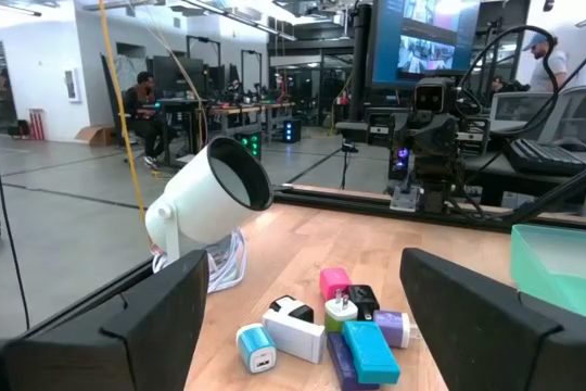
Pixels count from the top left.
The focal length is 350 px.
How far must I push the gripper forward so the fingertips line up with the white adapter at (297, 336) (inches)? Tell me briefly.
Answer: That'd be 7.1 inches.
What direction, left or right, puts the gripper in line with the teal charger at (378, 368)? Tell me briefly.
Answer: The answer is right.
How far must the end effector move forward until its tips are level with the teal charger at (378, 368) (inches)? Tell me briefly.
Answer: The teal charger at (378, 368) is 5.3 inches ahead.
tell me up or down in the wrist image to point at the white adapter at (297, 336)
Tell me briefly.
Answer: Nudge it down.
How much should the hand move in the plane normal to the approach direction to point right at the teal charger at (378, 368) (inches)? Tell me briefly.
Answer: Move 3.2 inches right and 7.2 inches down.
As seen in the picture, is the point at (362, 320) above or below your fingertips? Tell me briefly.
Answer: The point at (362, 320) appears below the fingertips in the picture.
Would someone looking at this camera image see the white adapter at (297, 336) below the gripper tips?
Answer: Yes.
